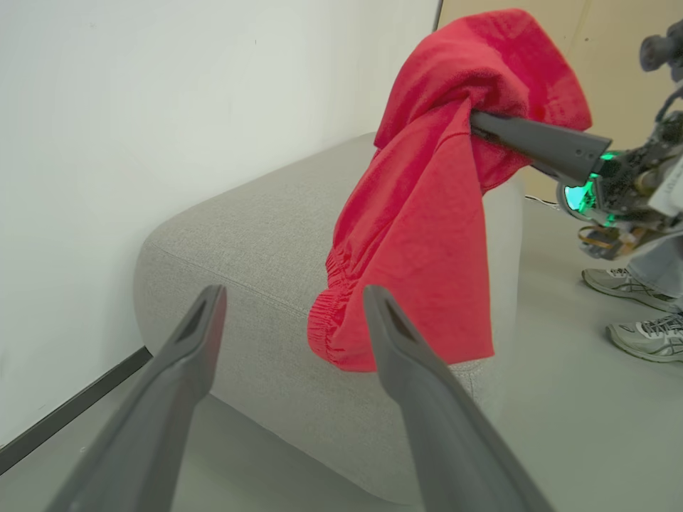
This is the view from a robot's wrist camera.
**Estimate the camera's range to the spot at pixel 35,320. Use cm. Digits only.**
43.1

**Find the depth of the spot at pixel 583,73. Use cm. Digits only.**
142.1

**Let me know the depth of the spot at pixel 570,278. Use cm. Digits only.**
119.6

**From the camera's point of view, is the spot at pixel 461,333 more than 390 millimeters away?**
No.

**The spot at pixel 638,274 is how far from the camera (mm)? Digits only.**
1090

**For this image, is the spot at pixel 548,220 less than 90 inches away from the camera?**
Yes.

